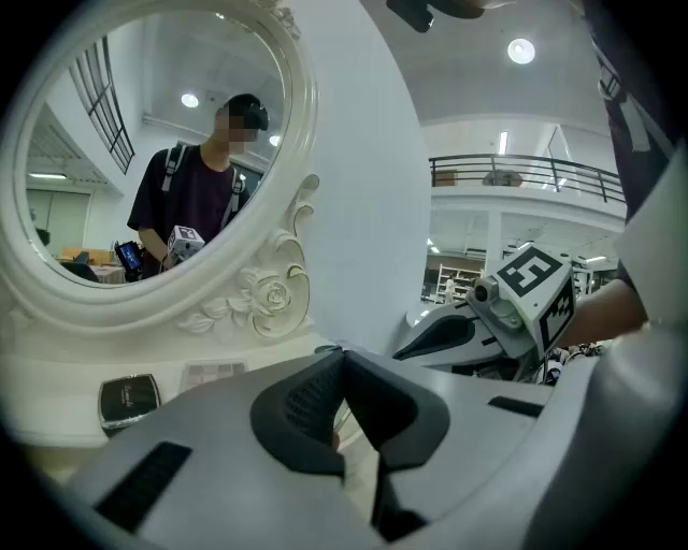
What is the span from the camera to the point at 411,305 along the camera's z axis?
1.201 m

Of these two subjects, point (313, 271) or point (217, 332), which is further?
point (313, 271)

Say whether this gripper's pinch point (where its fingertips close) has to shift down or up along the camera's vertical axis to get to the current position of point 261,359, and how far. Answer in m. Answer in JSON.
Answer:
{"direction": "down", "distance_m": 0.080}

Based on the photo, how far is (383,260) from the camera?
670mm

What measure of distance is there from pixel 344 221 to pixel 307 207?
0.172 m

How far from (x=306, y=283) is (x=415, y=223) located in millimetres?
983

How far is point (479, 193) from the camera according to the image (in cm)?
236.0

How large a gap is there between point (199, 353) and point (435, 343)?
31.4cm

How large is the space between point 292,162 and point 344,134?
0.809 feet

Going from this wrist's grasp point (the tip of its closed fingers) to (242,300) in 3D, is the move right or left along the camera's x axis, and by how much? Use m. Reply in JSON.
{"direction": "left", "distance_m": 0.160}

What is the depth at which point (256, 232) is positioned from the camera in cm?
21.6

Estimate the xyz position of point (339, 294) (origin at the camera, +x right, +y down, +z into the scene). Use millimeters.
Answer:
(-10, 63, 467)

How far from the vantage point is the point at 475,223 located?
288.0 cm

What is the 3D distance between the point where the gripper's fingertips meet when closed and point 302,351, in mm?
199

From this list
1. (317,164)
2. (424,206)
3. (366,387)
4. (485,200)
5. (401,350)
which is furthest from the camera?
(485,200)

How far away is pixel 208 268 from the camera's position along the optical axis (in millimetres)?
171

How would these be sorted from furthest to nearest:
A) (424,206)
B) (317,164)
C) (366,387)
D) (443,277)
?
(443,277), (424,206), (317,164), (366,387)

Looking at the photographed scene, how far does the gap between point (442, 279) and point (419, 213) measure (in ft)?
11.784

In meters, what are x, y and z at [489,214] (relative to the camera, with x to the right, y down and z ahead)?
(2.787, -1.118, 2.373)

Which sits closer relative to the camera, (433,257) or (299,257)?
(299,257)

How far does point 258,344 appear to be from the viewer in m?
0.248

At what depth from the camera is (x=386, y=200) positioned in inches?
24.58

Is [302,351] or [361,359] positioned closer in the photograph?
[361,359]

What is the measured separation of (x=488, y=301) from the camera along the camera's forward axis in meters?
0.135

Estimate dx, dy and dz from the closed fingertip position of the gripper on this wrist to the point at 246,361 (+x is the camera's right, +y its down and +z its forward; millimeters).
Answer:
(-148, 76, 92)

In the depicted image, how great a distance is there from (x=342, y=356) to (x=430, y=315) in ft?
0.478

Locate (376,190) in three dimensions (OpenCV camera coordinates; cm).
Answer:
(12.5, -30.2, 55.2)
